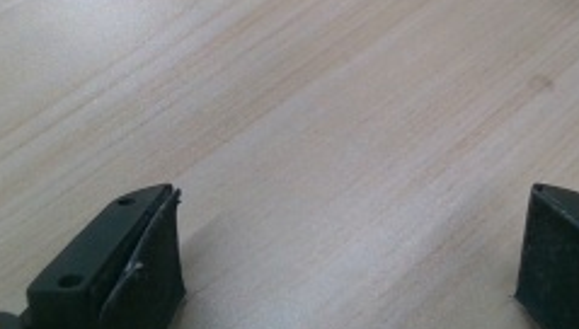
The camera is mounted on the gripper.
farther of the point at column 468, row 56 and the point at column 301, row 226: The point at column 468, row 56
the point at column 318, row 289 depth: 11 cm
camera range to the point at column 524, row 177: 12 cm
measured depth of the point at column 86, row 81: 13 cm
